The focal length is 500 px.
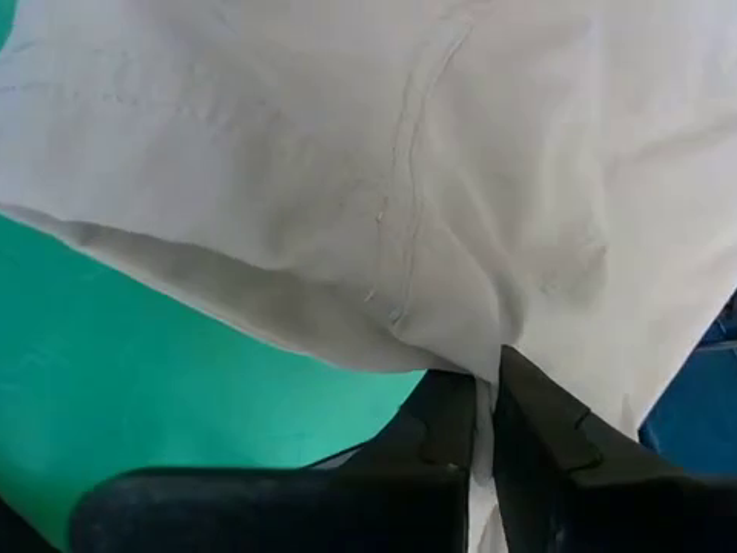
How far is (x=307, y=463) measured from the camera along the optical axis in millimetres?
244

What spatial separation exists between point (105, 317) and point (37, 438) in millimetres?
61

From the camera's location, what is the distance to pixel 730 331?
0.270 m

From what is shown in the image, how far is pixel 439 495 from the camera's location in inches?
1.34

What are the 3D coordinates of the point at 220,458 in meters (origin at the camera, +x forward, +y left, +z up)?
(0.233, 0.067, -0.083)

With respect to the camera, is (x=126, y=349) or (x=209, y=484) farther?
(x=126, y=349)

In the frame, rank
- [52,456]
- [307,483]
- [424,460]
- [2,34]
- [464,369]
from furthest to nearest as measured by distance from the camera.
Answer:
[52,456] > [2,34] > [464,369] > [424,460] > [307,483]

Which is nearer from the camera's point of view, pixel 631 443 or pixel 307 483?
pixel 307 483

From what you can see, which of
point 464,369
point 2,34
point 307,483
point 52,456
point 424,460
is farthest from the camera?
point 52,456

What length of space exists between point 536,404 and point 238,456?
0.638ft

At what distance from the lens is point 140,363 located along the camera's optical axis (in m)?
0.204

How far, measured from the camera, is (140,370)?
20.6 cm

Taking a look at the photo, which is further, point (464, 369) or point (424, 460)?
point (464, 369)

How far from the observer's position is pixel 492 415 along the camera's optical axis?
86 millimetres

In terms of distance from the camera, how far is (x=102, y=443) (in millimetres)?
216

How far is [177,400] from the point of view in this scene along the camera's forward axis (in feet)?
0.707

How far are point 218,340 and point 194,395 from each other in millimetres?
28

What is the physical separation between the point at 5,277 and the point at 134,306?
4.0 cm

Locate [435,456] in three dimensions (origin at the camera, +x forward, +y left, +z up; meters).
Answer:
(0.059, -0.008, -0.022)

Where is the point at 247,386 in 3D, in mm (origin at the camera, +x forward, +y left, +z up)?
(221, 52, -48)

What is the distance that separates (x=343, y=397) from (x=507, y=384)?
0.534ft

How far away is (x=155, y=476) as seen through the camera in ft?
0.121

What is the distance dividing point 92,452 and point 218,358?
0.217ft
